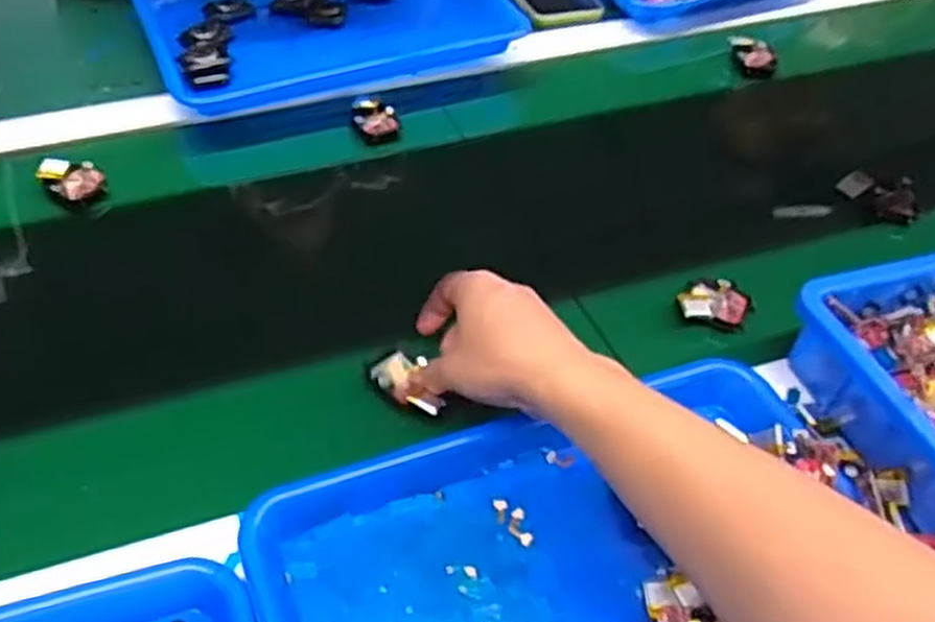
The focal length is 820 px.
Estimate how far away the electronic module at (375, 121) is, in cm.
71.6
